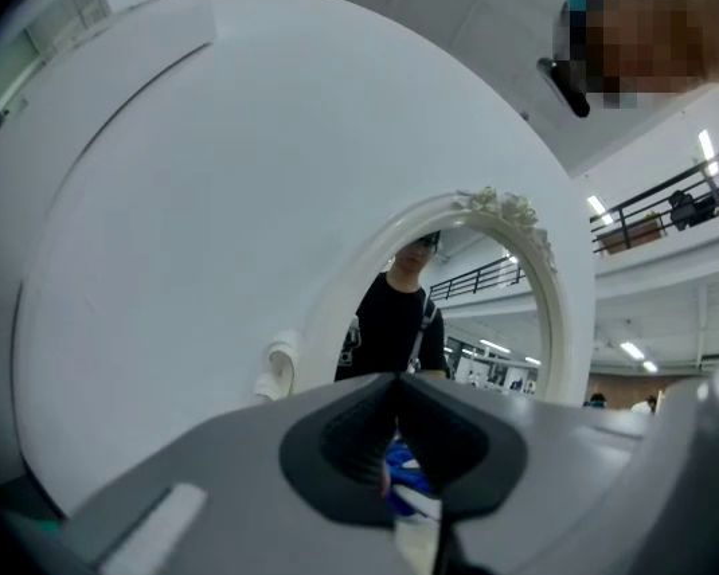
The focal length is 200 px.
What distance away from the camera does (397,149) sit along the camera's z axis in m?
0.347

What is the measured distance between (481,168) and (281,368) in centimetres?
57.1

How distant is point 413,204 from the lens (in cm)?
31.0

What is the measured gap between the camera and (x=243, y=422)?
2.50 inches

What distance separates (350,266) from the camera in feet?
0.916

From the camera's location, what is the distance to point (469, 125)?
0.418 m

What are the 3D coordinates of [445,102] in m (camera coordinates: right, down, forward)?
(0.234, -0.544, 0.422)

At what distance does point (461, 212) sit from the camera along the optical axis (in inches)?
12.55

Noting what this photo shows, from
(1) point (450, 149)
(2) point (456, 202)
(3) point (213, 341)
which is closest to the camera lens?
(3) point (213, 341)

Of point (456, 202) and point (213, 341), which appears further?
point (456, 202)

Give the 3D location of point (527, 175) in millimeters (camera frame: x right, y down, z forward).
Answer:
(498, -339, 430)

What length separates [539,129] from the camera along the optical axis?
227.8 centimetres

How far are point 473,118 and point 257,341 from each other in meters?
0.768

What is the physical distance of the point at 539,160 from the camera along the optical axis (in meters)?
0.475

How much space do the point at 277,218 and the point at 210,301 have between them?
0.155 m

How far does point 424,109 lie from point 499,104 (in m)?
0.487
